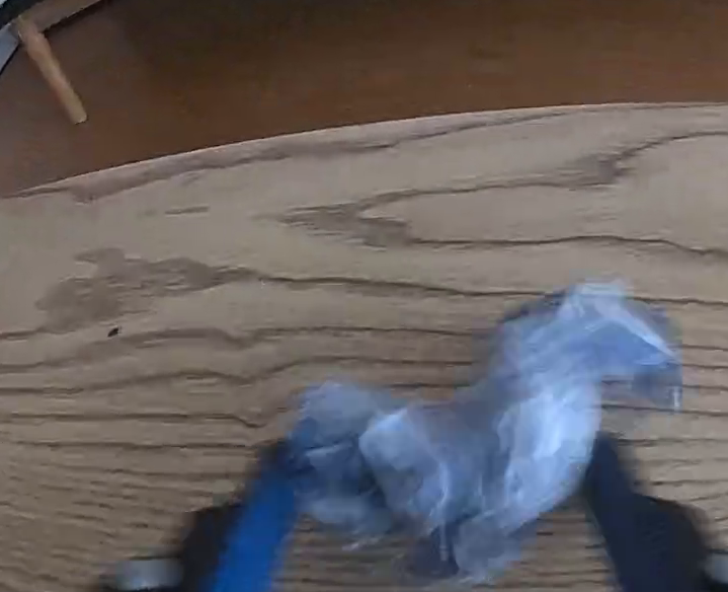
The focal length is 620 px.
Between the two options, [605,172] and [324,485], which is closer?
[324,485]

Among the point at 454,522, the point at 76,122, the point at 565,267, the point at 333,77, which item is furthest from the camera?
the point at 76,122

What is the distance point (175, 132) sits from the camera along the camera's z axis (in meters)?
0.981

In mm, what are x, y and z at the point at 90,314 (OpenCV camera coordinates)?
(-87, 6, 182)

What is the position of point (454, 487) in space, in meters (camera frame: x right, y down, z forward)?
(0.014, 0.030, 0.095)

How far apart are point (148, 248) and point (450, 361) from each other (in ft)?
0.346

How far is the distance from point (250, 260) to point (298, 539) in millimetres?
80

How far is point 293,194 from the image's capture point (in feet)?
0.601

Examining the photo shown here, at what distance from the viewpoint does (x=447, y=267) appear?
0.155 meters

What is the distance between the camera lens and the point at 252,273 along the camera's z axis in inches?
6.75

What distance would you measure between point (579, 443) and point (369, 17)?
3.447 feet

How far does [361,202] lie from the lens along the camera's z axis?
0.570 feet

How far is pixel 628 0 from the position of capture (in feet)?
2.888

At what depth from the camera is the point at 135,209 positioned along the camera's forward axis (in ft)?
0.661

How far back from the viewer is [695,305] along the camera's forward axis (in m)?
0.131

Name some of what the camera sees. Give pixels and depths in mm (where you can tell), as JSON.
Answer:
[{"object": "brown floor", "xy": [491, 43], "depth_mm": 893}, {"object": "crumpled clear bluish plastic bag", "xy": [491, 423]}]

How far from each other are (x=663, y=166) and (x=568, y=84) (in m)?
0.731

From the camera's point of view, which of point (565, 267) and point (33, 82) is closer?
point (565, 267)
